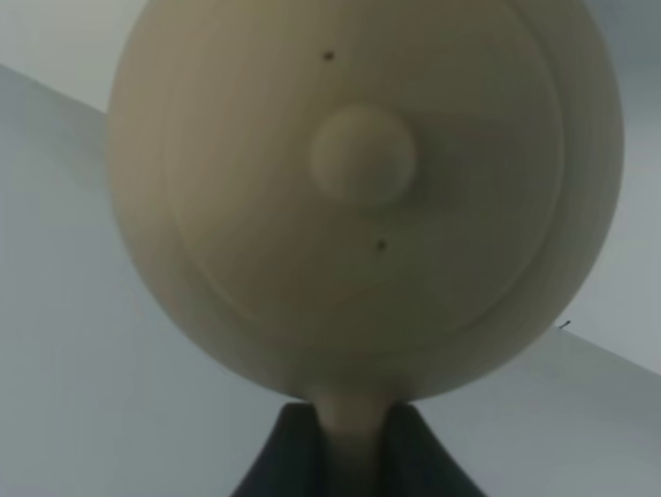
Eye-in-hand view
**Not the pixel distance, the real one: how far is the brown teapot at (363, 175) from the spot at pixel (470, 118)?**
Around 1.7 cm.

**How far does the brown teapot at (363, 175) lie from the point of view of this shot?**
Around 9.7 cm.

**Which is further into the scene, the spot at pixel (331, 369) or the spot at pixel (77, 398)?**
The spot at pixel (77, 398).

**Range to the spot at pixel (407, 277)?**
Around 10.2 cm.

